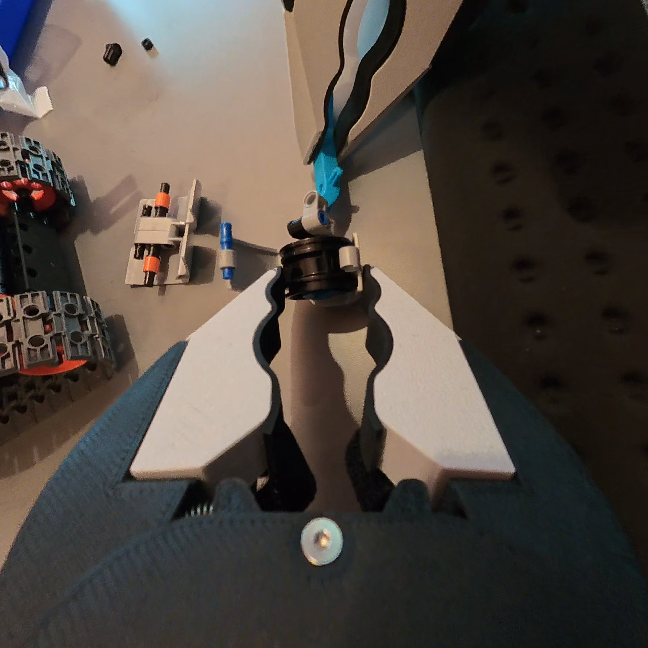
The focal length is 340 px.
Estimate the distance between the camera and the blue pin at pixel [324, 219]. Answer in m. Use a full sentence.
The distance between the lens and the blue pin at pixel [324, 219] is 0.133 metres.
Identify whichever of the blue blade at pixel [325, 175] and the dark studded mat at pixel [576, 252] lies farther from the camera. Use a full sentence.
Between the blue blade at pixel [325, 175] and the dark studded mat at pixel [576, 252], the more distant from the lens is the blue blade.
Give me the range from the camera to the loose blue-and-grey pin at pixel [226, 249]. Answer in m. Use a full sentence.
The image puts the loose blue-and-grey pin at pixel [226, 249] at a depth of 0.148 metres.
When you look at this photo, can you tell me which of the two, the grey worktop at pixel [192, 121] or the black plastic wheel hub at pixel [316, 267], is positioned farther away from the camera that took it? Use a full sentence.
Looking at the grey worktop at pixel [192, 121] and the black plastic wheel hub at pixel [316, 267], the one further back is the grey worktop.
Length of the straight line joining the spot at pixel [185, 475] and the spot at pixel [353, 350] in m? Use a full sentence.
The distance separating the spot at pixel [185, 475] and the spot at pixel [353, 350] is roughly 0.102 metres.
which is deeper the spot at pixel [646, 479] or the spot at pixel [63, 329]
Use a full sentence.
Comparing the spot at pixel [646, 479] with the spot at pixel [63, 329], the object at greater depth is the spot at pixel [63, 329].
